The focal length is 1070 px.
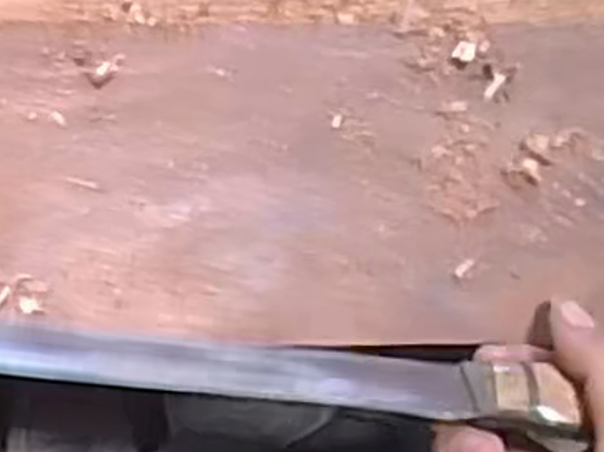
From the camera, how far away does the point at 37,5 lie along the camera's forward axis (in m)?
0.429

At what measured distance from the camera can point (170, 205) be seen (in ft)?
1.238

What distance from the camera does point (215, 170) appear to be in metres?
0.380

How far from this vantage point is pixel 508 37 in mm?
393

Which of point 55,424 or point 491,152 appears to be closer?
point 491,152

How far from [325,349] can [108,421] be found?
0.418ft

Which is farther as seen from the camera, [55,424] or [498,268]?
[55,424]

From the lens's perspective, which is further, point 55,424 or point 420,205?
point 55,424

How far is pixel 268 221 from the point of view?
0.382 m

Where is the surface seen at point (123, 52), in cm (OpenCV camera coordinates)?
(-6.2, -6.1, 37.2)

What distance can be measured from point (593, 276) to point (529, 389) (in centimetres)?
5.5

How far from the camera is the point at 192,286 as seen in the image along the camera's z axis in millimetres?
377

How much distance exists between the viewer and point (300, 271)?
0.384 metres

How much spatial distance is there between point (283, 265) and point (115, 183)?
66 mm

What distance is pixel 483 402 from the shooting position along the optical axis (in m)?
0.363

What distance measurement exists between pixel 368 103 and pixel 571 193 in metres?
0.079

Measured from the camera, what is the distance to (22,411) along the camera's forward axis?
453 millimetres

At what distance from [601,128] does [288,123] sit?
11.0 cm

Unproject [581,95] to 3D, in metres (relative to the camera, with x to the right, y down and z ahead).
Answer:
(0.097, -0.046, 0.395)

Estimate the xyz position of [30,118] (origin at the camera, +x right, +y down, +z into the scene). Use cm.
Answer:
(-9.5, -3.8, 36.9)

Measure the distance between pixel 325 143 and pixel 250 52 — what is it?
4.2 cm
